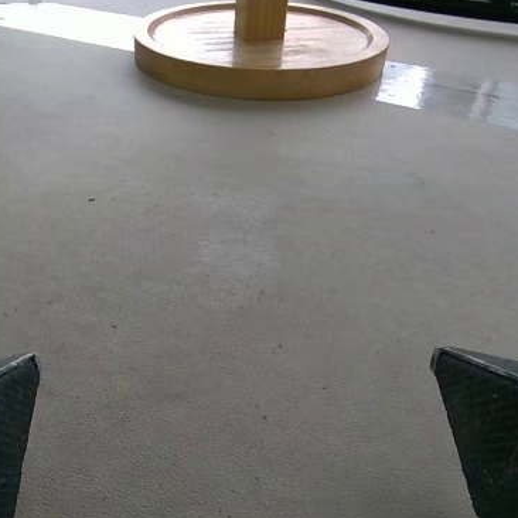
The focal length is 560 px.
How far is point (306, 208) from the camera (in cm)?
17.6
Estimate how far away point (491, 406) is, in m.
0.081
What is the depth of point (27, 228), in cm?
16.9
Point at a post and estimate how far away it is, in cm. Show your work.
Location: (261, 21)
Edge pixels: (237, 4), (287, 6)
Apparent size = √((287 - 237)² + (6 - 4)²) = 50 px
Physical size ≈ 2.4 cm
Distance = focal length × physical size / apparent size = 560 × 2.4 / 50 = 26.9 cm
